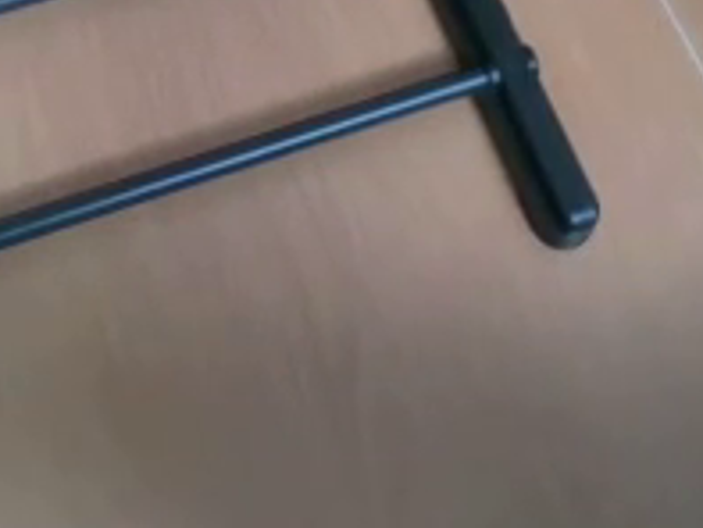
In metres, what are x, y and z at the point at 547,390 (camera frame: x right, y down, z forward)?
(0.119, 0.076, 0.747)

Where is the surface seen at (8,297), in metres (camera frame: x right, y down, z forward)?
(-0.220, 0.021, 0.740)

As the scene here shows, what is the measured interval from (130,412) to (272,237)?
143 millimetres

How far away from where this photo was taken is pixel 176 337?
74.1 centimetres

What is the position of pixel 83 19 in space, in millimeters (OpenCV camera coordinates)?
(-188, -171, 793)

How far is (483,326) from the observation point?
755mm

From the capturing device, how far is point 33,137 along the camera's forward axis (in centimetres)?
76.8

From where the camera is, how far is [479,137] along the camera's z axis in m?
0.79

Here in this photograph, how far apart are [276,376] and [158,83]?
21.5 cm

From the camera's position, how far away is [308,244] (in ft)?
2.50

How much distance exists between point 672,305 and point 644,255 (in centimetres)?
3.6

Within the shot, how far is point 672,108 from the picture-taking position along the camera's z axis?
80.7cm

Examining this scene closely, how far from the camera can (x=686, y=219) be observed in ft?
2.57

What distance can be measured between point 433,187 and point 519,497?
0.663 ft

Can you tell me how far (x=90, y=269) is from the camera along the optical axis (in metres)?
0.75

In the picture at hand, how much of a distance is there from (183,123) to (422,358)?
0.22 m

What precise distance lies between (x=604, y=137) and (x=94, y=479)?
1.311 ft

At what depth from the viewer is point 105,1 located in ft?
2.62
